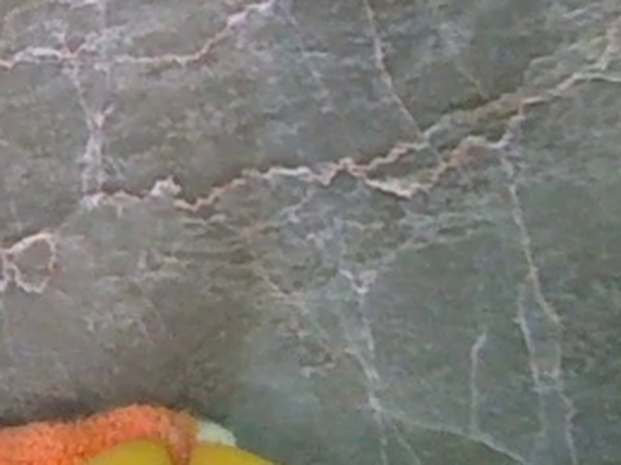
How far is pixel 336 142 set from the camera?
89 millimetres

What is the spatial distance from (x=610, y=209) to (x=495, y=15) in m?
0.02

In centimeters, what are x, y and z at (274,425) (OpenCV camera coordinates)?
(-0.4, 1.9, 9.6)

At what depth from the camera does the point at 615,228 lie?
8.8 centimetres

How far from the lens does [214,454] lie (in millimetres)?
89

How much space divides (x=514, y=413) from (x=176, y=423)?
0.03m

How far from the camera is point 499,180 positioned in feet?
0.29

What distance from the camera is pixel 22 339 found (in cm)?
9.7

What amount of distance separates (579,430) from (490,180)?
0.03 meters

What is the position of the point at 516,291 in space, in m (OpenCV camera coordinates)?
(0.019, 0.005, 0.091)

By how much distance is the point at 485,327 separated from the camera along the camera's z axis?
92 mm

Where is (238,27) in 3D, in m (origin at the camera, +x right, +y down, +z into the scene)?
(-0.007, -0.019, 0.087)

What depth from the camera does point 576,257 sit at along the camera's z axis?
0.293 feet

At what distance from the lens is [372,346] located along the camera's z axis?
0.09m

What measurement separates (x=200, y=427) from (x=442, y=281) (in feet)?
0.09

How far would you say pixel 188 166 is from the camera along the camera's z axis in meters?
0.09
